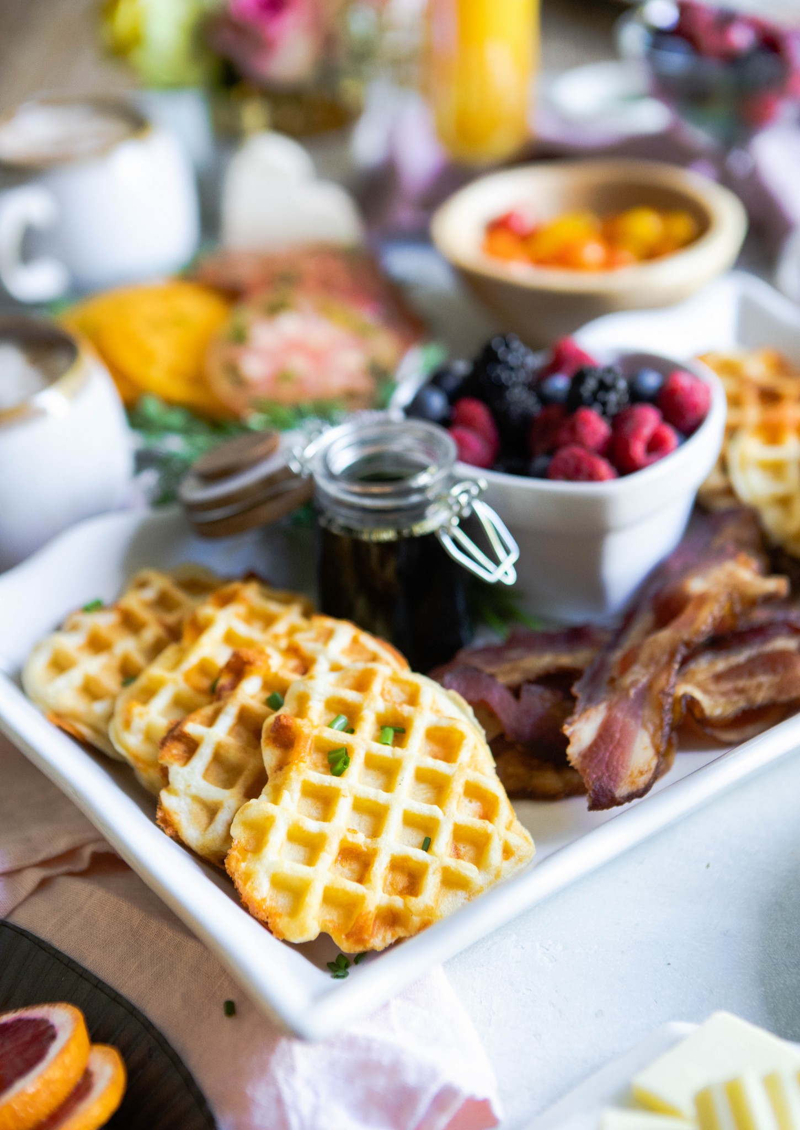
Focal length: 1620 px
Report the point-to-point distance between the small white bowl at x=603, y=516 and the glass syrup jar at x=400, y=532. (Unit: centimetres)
roughly 6 cm

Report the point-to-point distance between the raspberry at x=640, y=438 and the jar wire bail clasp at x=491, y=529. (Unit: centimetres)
roughly 6 cm

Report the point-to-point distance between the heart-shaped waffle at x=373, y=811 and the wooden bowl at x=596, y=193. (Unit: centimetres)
roughly 38 cm

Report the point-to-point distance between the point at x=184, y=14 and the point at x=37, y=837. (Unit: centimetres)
roughly 49 cm

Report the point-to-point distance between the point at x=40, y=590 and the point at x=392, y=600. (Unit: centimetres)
roughly 12 cm

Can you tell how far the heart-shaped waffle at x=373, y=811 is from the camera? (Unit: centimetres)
roughly 46 cm

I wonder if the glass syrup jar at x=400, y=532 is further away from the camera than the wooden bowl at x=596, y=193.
no

